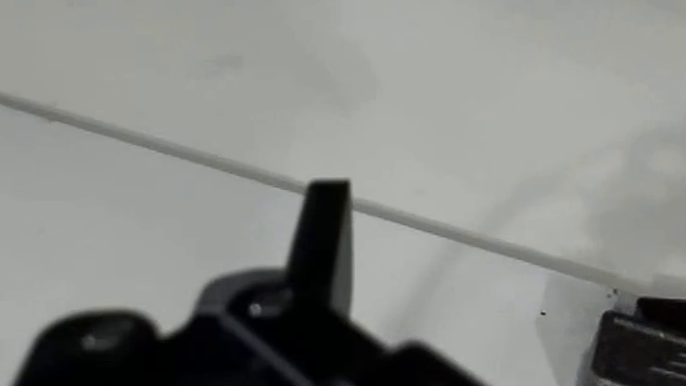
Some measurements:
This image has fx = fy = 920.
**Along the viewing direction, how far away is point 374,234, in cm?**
approximately 51.4 cm

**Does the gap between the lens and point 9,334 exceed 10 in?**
yes

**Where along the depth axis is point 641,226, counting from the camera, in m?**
approximately 0.549 m

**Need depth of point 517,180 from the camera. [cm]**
approximately 57.8 cm

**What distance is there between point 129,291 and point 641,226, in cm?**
approximately 29.9 cm

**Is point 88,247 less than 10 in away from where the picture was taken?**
no

